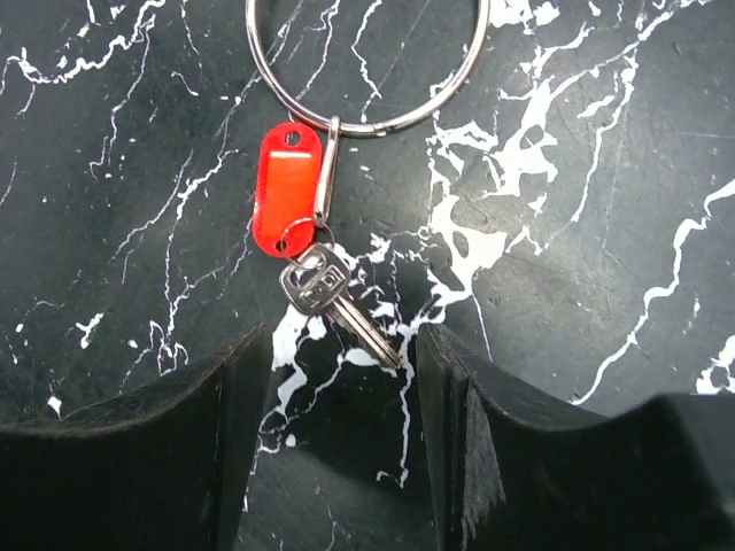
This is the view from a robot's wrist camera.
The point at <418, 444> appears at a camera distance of 15.9 cm.
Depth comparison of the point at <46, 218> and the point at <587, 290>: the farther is the point at <46, 218>.
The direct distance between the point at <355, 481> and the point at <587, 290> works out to 10.5 cm.
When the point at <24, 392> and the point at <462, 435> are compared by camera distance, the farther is the point at <24, 392>.
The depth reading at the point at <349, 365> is 16.2 cm.
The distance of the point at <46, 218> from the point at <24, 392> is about 7.1 cm.
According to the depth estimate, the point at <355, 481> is 16.3 cm from the camera.
